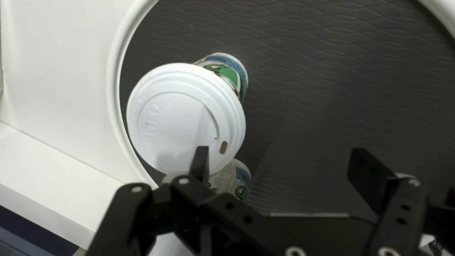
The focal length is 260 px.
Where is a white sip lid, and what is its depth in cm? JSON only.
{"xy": [185, 115], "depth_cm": 17.9}
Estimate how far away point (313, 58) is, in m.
0.25
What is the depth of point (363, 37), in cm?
23.0
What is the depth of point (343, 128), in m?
0.28
